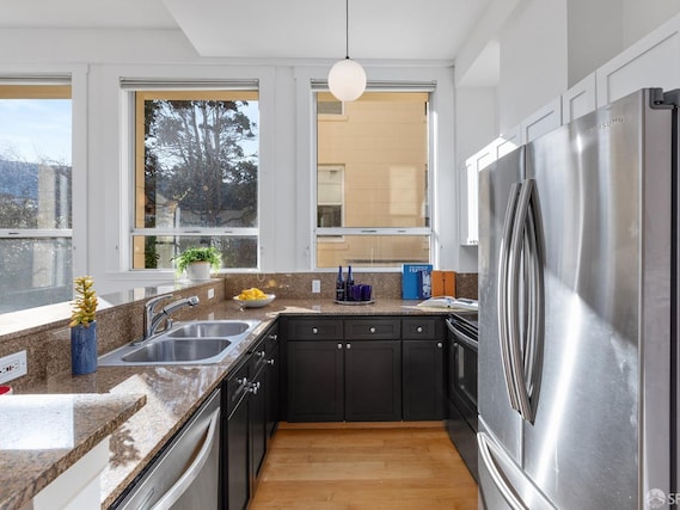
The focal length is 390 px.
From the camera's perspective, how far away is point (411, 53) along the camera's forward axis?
130 inches

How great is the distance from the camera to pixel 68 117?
11.6 feet

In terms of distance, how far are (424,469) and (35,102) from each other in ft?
14.2

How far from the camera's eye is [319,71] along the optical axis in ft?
11.2

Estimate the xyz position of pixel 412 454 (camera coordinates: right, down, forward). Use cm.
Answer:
(46, 127, 249)

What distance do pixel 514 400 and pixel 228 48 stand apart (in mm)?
3293

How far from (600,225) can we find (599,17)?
1.50m

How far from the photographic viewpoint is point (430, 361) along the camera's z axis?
2.81m

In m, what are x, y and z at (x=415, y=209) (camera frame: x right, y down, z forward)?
(0.70, -0.42, 3.62)

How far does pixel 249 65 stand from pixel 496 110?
217cm

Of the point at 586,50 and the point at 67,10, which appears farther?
the point at 67,10

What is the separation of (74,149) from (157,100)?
2.67 feet

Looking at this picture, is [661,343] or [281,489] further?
[281,489]

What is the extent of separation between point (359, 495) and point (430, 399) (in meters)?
0.93

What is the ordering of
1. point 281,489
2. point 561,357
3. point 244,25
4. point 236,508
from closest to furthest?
point 561,357 → point 236,508 → point 281,489 → point 244,25

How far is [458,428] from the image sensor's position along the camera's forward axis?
2468mm

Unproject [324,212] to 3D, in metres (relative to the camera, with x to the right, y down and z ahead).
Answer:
(-0.14, -0.40, 3.59)

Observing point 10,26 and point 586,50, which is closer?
point 586,50

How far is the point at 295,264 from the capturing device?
3.47 metres

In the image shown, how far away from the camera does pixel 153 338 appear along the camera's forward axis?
1893 mm

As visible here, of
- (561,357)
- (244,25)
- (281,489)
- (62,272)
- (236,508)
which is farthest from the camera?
(62,272)

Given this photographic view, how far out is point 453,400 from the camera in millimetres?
2593

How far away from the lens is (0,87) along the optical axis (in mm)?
3495
